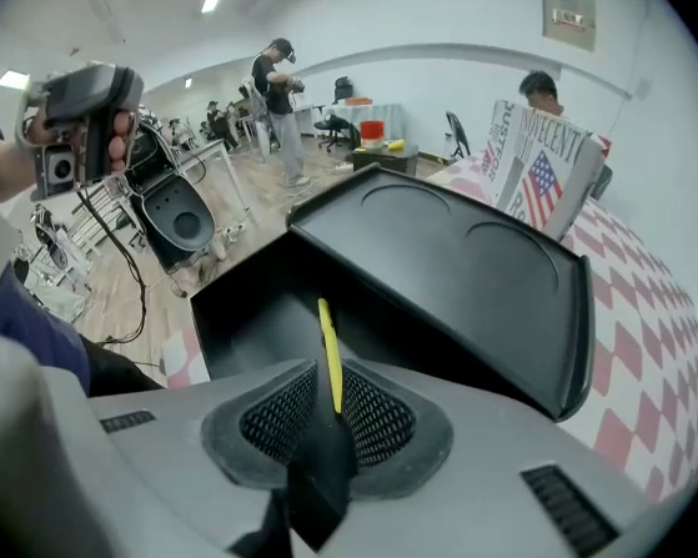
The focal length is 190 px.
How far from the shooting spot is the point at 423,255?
0.132m

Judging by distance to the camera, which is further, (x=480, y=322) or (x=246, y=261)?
(x=246, y=261)

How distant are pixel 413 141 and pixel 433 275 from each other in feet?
9.769

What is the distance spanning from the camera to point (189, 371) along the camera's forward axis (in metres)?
0.143

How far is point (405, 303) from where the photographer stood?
11.2 centimetres

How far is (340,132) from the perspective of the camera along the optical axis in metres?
2.837

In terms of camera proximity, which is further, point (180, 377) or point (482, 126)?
point (482, 126)

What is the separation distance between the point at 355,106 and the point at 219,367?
243.3 cm

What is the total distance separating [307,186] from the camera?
197.8 centimetres

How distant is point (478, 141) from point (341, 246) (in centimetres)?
263.4

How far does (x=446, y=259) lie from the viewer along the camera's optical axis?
128 mm

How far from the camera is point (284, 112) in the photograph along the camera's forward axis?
1285 millimetres

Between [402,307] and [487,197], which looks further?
[487,197]

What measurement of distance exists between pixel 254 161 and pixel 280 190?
1.752 meters

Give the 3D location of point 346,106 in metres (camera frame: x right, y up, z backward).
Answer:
(0.016, 1.935, -1.645)

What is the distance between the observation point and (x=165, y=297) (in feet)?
3.591

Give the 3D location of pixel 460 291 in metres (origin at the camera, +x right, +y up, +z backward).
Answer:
(0.071, -0.009, -0.112)

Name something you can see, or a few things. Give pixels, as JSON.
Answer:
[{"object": "yellow stick", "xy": [331, 352]}]
